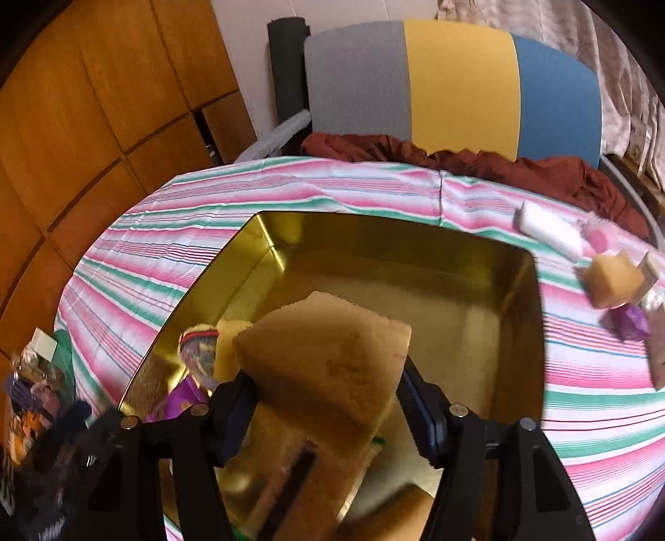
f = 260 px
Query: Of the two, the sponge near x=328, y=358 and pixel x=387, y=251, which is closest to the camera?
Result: the sponge near x=328, y=358
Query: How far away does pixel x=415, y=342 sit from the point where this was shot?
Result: 0.192 metres
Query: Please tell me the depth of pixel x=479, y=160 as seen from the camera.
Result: 0.315 metres
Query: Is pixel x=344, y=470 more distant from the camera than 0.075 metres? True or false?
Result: true
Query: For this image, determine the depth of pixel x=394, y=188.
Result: 0.324 metres
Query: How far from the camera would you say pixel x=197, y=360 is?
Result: 0.165 metres
